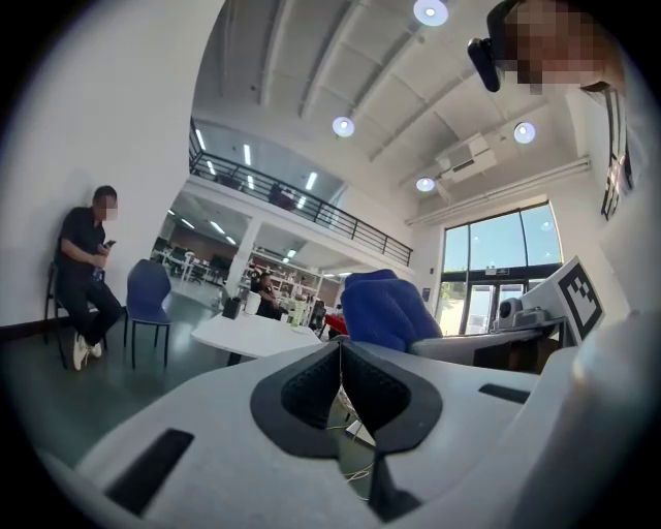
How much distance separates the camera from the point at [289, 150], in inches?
Roughly 160.2 inches
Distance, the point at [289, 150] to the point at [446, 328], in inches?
Roughly 277.7 inches
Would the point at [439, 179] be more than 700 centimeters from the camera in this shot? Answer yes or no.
No
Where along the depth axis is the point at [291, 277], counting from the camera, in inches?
Roughly 150.2 inches
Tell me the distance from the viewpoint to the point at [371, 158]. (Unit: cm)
Roughly 506.3 centimeters
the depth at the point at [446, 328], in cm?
Roughly 378.5 centimeters
